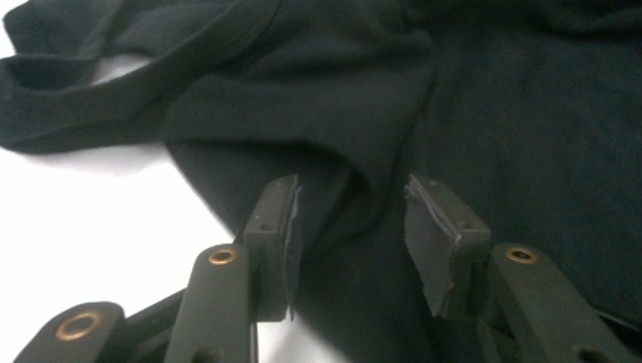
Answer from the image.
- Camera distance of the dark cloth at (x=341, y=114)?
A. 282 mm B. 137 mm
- B
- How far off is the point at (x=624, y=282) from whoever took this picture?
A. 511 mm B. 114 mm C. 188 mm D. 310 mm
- B
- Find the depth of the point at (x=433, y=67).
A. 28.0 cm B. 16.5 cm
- B
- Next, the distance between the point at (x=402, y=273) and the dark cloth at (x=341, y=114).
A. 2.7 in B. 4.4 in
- A
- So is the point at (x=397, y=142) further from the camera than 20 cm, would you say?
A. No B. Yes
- A
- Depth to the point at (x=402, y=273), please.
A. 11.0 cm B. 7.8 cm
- A
